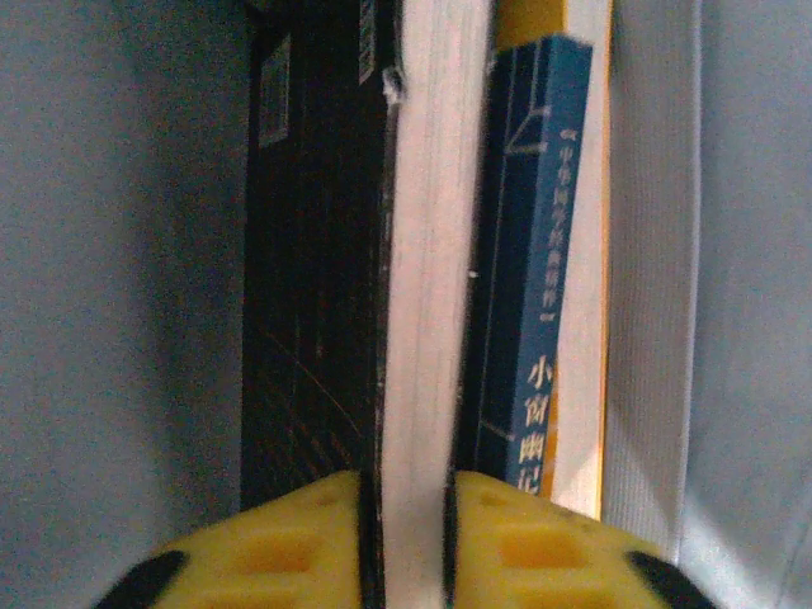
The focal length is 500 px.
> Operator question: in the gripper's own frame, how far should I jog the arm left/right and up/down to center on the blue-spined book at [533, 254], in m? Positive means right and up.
0.02, 0.05
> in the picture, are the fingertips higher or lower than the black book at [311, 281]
lower
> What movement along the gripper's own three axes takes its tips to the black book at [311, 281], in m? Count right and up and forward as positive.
-0.02, 0.03, 0.03
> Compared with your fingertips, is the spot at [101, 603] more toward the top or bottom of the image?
bottom
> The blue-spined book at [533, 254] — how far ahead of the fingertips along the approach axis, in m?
0.01
